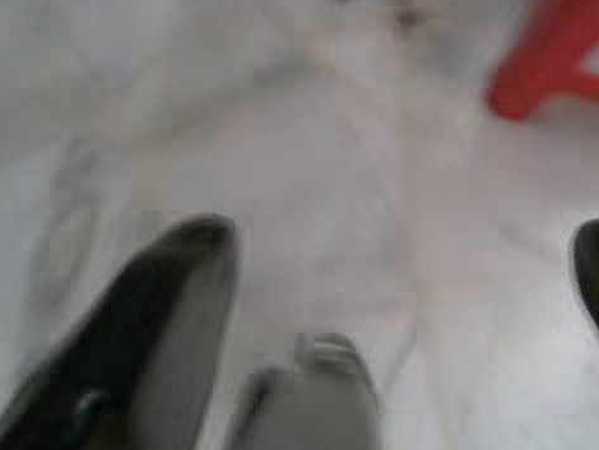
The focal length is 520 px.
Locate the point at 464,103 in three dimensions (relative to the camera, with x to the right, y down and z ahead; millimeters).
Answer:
(219, -159, 674)

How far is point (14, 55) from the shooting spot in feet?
2.777

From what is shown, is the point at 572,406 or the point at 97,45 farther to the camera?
the point at 97,45

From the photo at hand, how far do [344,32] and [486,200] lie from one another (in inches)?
12.53

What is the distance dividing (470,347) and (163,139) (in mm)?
515

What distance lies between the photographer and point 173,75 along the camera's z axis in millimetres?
794

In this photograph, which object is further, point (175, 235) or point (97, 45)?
point (97, 45)

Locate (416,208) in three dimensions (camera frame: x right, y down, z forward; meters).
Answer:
(0.149, -0.019, 0.652)

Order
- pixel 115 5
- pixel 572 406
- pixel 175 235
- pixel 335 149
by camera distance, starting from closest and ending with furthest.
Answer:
pixel 175 235 → pixel 572 406 → pixel 335 149 → pixel 115 5

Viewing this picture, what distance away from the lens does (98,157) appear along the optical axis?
78.9 cm

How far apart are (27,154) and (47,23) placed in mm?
212

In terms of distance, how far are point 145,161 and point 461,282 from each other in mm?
476

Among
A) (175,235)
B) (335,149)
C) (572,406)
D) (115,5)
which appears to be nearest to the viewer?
(175,235)

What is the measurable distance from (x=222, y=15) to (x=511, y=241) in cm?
53.5

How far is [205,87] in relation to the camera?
2.564ft

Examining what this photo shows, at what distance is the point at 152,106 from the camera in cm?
79.1

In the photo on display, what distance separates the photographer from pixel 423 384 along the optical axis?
2.010 ft

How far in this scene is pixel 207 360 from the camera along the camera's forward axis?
3.19 inches

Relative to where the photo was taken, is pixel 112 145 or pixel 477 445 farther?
pixel 112 145

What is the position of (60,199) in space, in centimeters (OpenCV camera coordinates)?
(-34.9, -3.6, 78.5)

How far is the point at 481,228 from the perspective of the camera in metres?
0.631

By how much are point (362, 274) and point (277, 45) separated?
367mm

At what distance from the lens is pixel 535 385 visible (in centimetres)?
58.9
